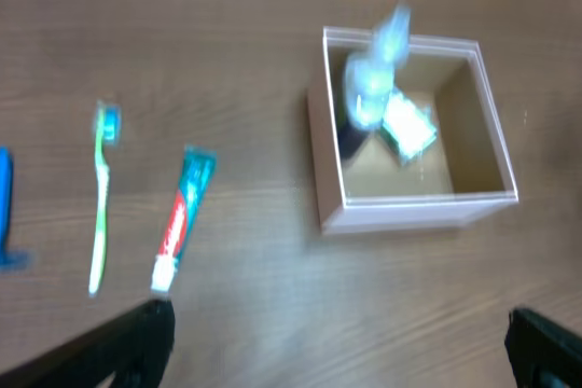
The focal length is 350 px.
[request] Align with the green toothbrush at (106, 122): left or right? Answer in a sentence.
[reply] The lateral correction needed for the green toothbrush at (106, 122) is to the left.
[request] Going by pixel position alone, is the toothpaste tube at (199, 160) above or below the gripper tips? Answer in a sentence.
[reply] The toothpaste tube at (199, 160) appears above the gripper tips in the image.
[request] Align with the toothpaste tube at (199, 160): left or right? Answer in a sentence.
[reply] The lateral correction needed for the toothpaste tube at (199, 160) is to the left.
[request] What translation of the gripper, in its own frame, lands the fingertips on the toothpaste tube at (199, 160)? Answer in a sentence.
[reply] The hand-frame displacement from the fingertips to the toothpaste tube at (199, 160) is 6.0 inches left, 2.4 inches down and 11.4 inches forward.
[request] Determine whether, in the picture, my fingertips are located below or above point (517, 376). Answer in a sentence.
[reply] In the picture, the fingertips are above point (517, 376).
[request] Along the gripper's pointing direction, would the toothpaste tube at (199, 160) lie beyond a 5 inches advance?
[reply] Yes
